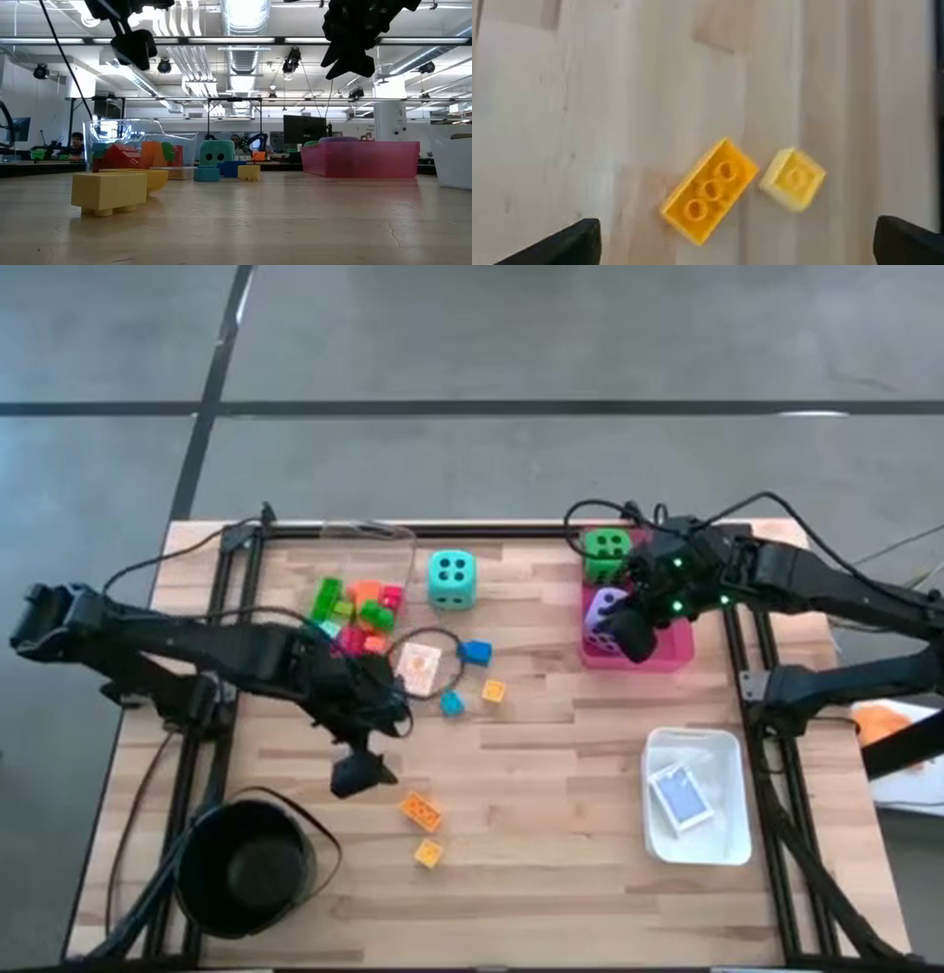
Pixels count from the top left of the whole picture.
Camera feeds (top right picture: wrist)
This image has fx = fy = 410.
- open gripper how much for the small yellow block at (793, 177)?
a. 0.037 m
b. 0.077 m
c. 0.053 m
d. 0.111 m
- a
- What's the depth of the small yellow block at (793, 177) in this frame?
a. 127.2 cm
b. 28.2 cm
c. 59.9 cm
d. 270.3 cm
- b
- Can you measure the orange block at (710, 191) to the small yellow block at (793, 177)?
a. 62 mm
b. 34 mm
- a
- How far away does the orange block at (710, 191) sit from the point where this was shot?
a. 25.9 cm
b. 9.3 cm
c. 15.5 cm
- a
